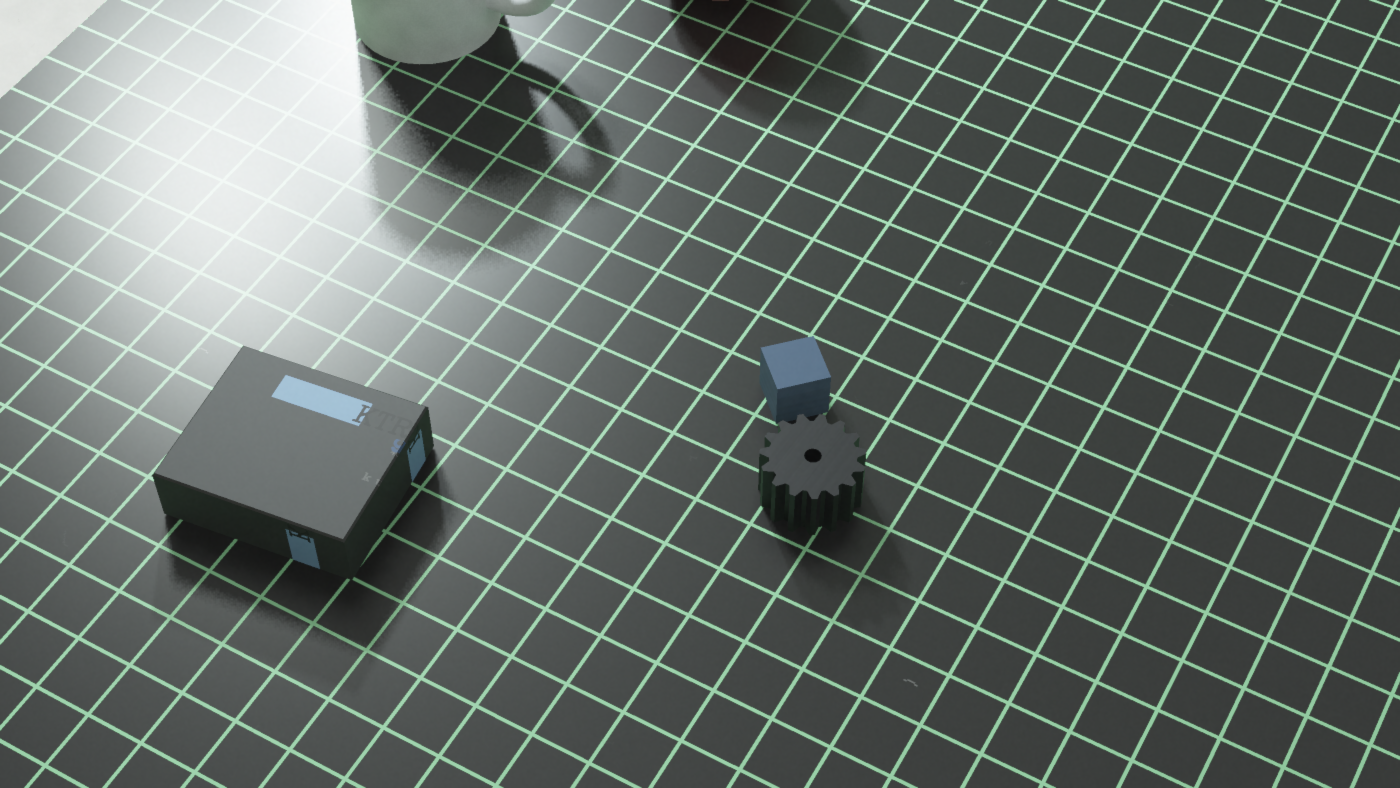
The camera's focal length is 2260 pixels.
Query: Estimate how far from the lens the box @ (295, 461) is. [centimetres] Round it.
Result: 86 cm
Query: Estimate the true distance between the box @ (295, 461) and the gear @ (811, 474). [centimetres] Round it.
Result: 20 cm
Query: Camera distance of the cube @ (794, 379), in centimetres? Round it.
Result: 90 cm
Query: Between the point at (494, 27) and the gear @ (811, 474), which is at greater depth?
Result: The point at (494, 27)
